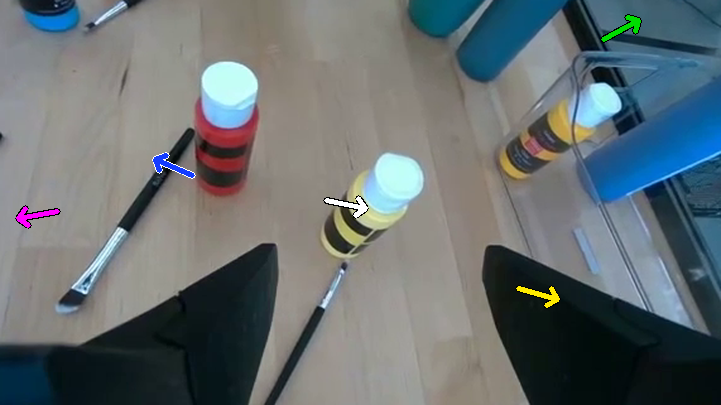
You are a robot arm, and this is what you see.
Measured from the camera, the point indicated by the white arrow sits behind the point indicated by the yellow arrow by 14.6 cm.
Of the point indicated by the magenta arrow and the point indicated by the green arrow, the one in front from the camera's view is the point indicated by the magenta arrow.
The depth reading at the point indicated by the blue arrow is 27.0 cm.
